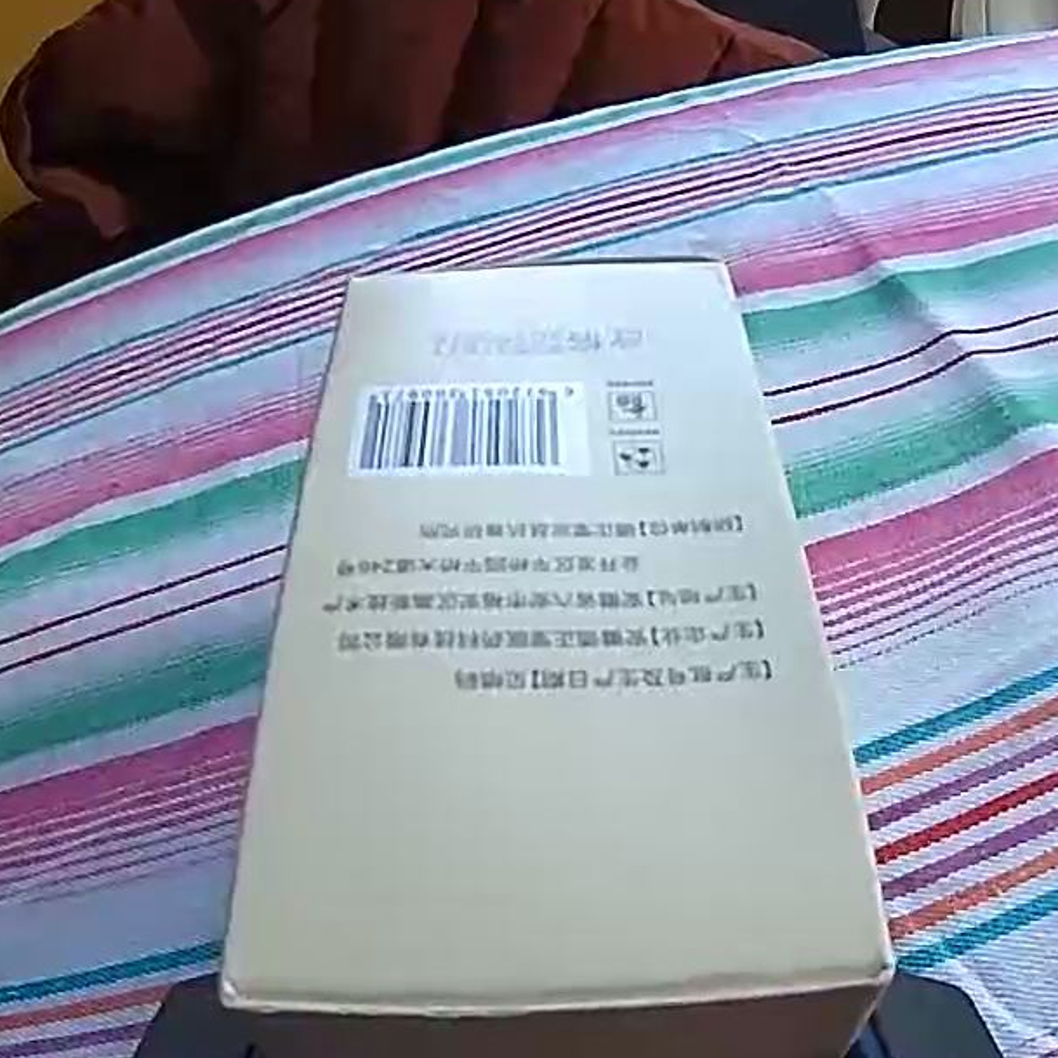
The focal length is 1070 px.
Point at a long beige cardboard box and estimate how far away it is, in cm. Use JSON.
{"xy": [556, 645], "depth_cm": 9.3}
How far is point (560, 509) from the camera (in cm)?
10.4
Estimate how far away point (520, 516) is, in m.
0.103
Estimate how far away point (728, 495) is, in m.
0.104
